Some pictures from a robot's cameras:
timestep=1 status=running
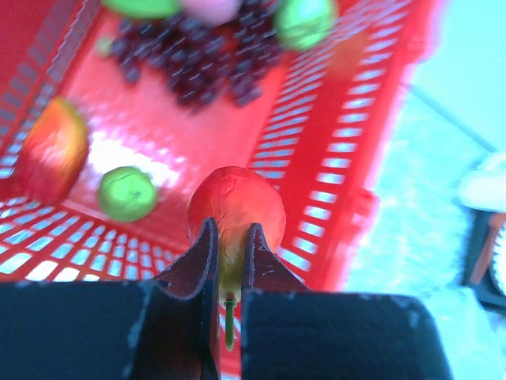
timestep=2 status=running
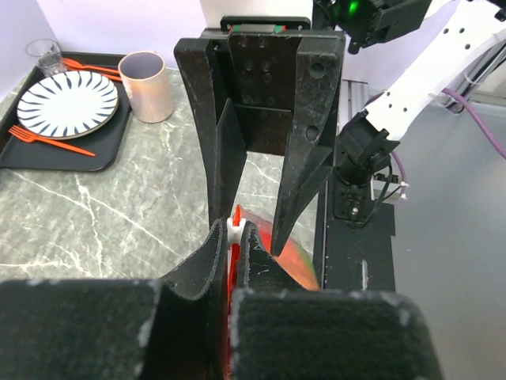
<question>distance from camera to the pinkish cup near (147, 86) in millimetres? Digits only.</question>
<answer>577</answer>
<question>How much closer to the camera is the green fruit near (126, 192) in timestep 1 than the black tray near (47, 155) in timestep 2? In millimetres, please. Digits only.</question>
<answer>259</answer>
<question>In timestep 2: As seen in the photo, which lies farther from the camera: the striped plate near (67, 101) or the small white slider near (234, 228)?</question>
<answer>striped plate</answer>
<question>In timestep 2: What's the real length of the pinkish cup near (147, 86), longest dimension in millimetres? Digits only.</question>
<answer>138</answer>
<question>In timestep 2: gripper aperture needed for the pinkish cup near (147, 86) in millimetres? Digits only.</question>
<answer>86</answer>
